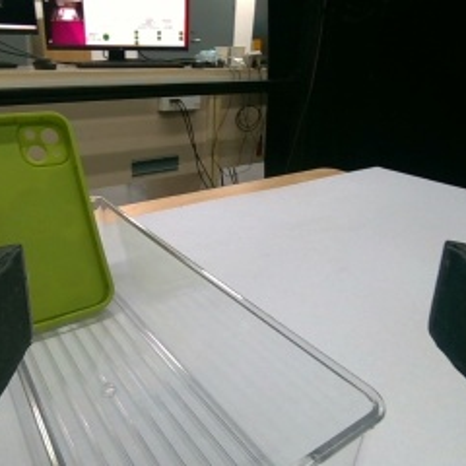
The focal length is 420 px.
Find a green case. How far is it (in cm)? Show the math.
Location: (20, 144)
Edge pixels: (10, 114), (65, 323)
Span in the image = sqrt((65 - 10)^2 + (323 - 114)^2) = 216 px
True span: about 15.4 cm
Distance = focal length * true span / span in the image = 420 * 15.4 / 216 = 29.9 cm
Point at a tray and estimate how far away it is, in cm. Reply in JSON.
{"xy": [177, 381], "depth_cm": 24.5}
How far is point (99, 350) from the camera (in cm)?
27.0
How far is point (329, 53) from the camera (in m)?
1.493
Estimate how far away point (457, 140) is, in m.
1.181
